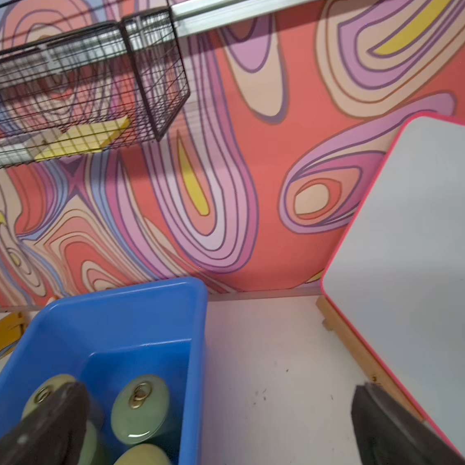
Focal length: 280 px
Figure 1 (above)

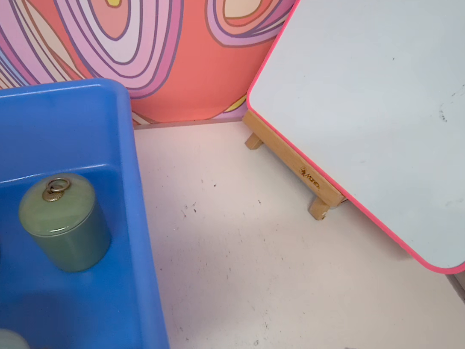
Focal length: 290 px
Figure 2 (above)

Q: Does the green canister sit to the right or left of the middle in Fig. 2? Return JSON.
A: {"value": "left"}
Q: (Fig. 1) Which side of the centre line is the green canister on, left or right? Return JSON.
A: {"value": "left"}
